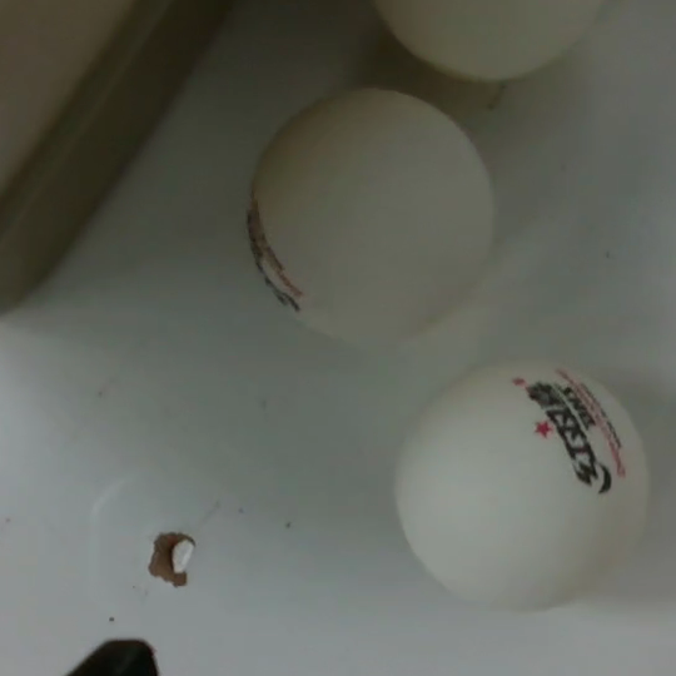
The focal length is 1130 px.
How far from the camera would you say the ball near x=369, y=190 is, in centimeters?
16.7 centimeters
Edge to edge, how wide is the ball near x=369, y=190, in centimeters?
3.8 centimeters
